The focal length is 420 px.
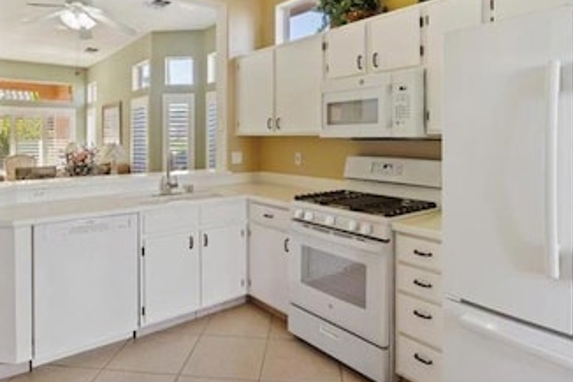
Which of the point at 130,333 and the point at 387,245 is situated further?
the point at 130,333

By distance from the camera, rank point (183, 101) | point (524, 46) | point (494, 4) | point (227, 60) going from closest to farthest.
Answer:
1. point (524, 46)
2. point (494, 4)
3. point (227, 60)
4. point (183, 101)

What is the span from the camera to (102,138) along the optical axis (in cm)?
869

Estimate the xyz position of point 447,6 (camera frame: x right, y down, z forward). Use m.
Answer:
(0.90, -1.05, 2.27)

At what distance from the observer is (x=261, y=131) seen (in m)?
3.68

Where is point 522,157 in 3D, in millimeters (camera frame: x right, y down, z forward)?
(859, -140, 1575)

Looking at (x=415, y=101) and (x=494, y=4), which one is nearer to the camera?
(x=494, y=4)

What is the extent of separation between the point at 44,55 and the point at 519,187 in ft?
29.6

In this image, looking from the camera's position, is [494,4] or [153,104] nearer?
[494,4]

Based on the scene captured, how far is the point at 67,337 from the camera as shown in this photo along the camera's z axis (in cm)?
265

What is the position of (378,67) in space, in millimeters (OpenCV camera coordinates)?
(595, -825, 2671)

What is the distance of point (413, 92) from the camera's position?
243 centimetres

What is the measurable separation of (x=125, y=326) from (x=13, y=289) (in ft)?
2.46

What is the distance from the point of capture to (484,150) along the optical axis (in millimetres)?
1689

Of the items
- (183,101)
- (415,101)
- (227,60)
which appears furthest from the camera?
(183,101)

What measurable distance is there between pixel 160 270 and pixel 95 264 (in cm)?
46

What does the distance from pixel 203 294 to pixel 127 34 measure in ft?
14.3

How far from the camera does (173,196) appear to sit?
131 inches

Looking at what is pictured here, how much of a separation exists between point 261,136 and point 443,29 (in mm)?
2132

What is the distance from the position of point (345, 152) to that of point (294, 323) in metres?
1.33

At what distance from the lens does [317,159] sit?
12.0ft

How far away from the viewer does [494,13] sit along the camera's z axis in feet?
6.80

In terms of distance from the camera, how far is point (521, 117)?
157cm
